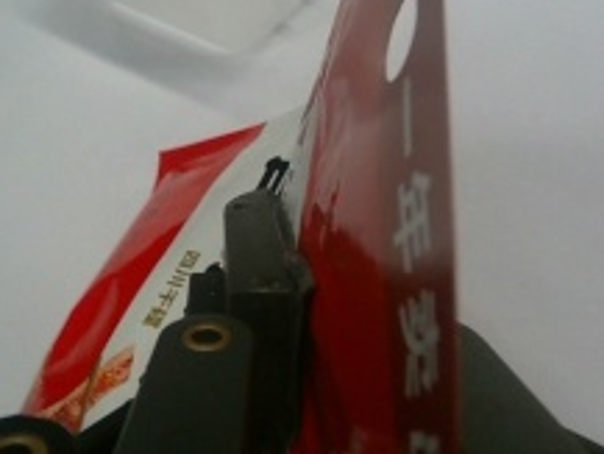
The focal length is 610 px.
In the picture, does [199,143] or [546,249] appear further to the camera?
[199,143]

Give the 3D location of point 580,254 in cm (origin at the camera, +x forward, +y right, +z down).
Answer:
(21.9, 9.4, 0.9)

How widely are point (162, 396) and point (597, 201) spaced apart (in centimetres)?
20.7

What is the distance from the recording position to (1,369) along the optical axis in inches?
9.12

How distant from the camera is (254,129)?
0.887ft

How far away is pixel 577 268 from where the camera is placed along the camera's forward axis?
0.22 meters

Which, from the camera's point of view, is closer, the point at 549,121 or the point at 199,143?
the point at 549,121

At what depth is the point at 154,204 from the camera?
0.840ft

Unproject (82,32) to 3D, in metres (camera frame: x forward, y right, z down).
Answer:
(0.338, -0.129, -0.114)

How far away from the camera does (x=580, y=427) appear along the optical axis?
191 millimetres

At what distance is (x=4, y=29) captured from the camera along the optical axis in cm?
35.5

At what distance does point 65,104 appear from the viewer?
1.009ft

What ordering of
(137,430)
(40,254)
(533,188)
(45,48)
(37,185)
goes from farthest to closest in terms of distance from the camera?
(45,48), (37,185), (40,254), (533,188), (137,430)

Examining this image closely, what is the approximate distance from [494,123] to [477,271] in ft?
0.23

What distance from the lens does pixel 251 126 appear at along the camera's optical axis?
0.907ft

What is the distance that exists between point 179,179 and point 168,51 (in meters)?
0.10

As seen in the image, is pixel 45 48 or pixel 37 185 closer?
pixel 37 185

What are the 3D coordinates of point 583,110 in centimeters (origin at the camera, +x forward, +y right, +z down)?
(25.2, 11.0, -4.7)

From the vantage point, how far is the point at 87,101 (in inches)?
12.04

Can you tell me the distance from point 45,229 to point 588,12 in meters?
0.26

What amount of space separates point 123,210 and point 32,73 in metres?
0.13

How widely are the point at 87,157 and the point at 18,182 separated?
37 millimetres

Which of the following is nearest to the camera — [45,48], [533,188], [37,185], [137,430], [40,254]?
[137,430]
